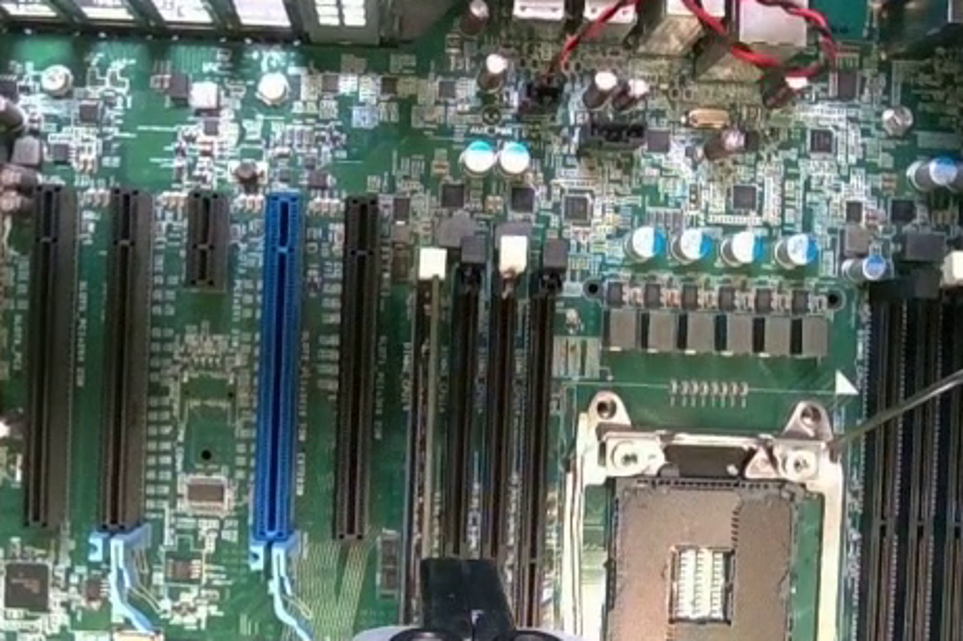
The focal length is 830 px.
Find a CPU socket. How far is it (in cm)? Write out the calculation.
Position in the image: (700, 562)
Edges: (609, 539), (843, 549)
Span in pixels = √((843 - 609)² + (549 - 539)²) = 234 px
Real span ≈ 6.5 cm
Distance = focal length · real span / span in pixels = 830 · 6.5 / 234 = 23.1 cm
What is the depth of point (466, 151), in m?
0.215
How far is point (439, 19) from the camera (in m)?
0.222
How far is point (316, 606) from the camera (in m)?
0.222
